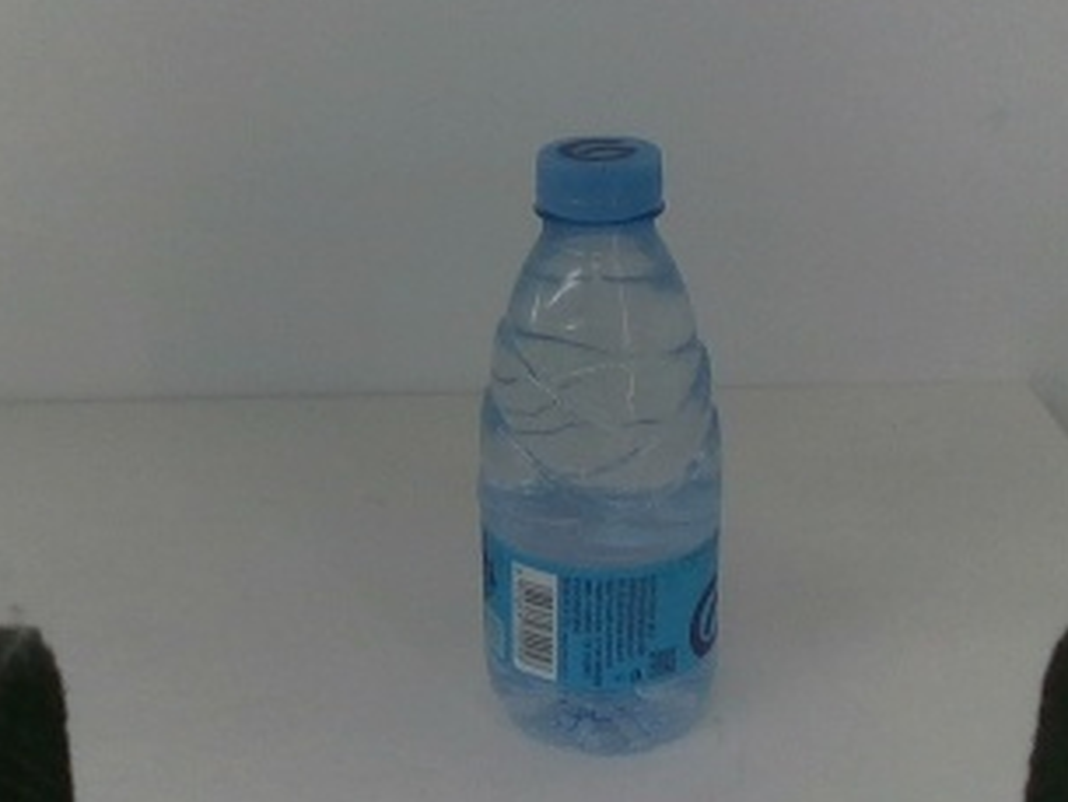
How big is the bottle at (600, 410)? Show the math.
Actual span: about 16.2 cm
Edge pixels: (600, 138), (600, 751)
Apparent span = 751 - 138 = 613 px
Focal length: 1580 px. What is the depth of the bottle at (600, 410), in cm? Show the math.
Depth = focal length * actual span / apparent span = 1580 * 16.2 / 613 = 41.8 cm
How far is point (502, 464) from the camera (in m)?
0.41
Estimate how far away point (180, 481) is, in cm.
58.1
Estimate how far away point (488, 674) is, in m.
0.43
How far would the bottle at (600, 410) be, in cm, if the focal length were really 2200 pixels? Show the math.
Depth = focal length * actual span / apparent span = 2200 * 16.2 / 613 = 58.1 cm
